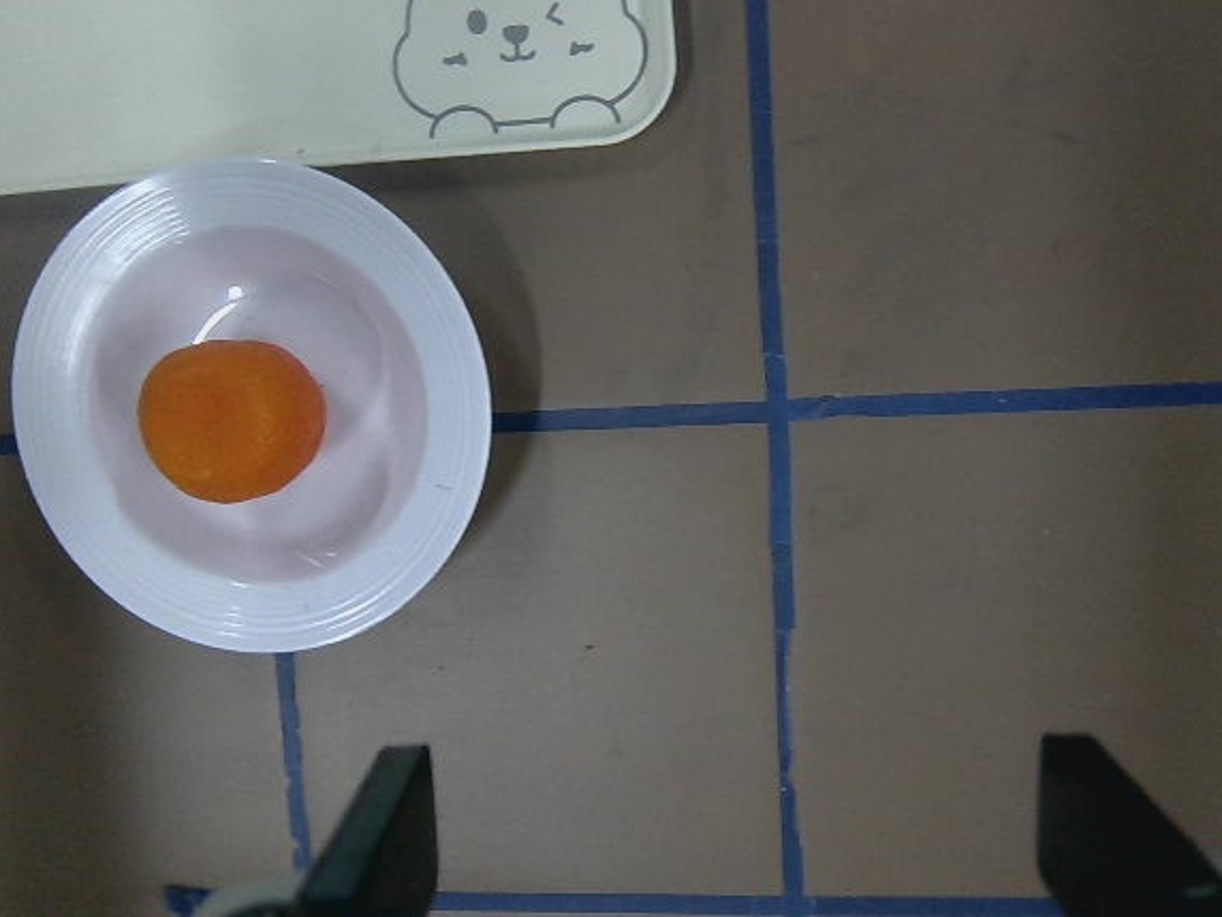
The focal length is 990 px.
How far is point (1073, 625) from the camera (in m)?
0.45
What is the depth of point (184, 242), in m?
0.45
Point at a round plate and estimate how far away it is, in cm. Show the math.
Position in the image: (236, 249)
Edge pixels: (252, 161), (252, 650)
Apparent size = 650 - 161 = 489 px
True size ≈ 22.2 cm
Distance = focal length · true size / apparent size = 990 · 22.2 / 489 = 44.9 cm
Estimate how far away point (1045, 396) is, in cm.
44.5
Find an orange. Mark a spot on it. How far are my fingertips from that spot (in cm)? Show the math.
Where the fingertips would meet: at (729, 762), depth ≈ 16.0 cm
Orange: at (231, 409), depth ≈ 40.6 cm
Ahead = object depth - fingertip depth = 40.6 - 16.0 = 24.6 cm
Right of the fingertips ≈ -18.5 cm
Down from the fingertips ≈ -5.6 cm
Distance = √(ahead² + right² + down²) = √(24.6² + (-18.5)² + (-5.6)²) = 31.3 cm
